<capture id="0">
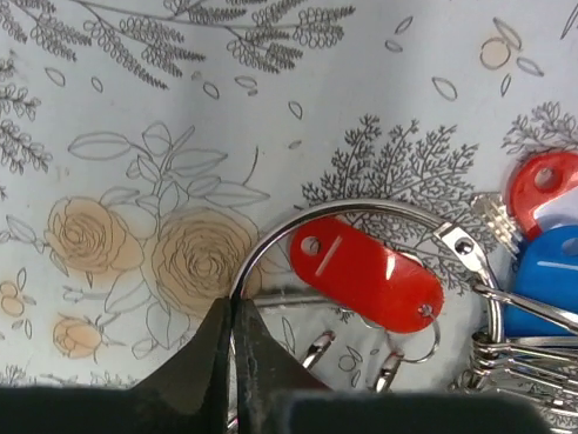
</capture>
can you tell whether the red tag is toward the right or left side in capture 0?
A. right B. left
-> A.
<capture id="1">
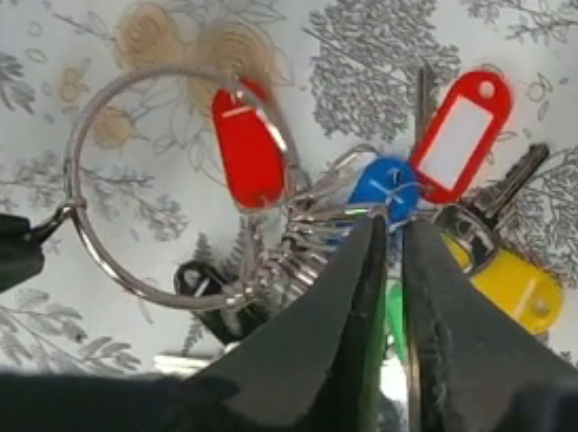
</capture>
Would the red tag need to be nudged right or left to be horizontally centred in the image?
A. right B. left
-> B.
